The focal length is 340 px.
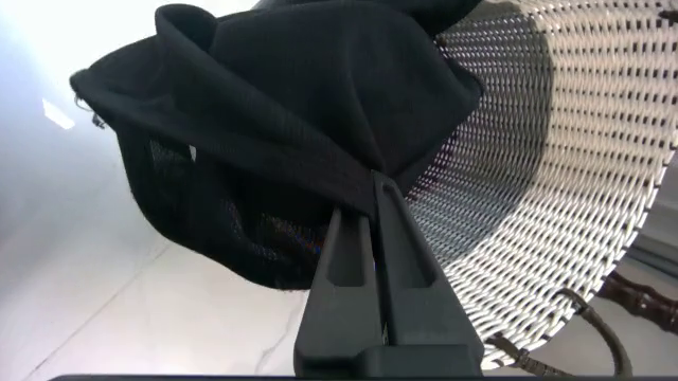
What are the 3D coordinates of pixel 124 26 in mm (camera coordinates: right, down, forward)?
(-289, -223, 466)

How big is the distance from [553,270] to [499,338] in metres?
0.169

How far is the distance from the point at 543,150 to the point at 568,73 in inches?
5.40

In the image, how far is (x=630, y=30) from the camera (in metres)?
0.353

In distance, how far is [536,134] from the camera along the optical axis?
1.782 feet

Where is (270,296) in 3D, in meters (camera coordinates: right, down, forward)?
(-0.143, 0.239, 0.755)

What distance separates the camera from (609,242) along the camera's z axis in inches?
18.07

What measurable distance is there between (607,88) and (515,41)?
12.9 cm

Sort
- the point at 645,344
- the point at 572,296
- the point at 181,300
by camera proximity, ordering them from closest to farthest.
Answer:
the point at 572,296, the point at 181,300, the point at 645,344

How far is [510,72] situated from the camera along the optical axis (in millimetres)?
509

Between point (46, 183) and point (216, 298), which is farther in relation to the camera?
point (216, 298)

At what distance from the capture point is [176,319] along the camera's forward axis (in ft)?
2.136

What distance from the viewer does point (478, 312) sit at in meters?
0.373

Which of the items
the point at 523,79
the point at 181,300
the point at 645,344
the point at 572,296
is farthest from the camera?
the point at 645,344

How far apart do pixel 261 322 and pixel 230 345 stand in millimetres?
79

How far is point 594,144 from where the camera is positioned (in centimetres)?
48.8

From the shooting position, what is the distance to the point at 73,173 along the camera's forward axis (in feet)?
1.585

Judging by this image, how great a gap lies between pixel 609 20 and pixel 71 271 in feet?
2.572

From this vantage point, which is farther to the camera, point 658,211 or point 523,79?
point 658,211

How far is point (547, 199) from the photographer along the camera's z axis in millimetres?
542

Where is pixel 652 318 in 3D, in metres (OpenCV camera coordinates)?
(0.694, 0.284, 0.734)

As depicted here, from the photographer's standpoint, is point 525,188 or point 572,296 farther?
point 525,188

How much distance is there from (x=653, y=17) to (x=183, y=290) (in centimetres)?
75.9
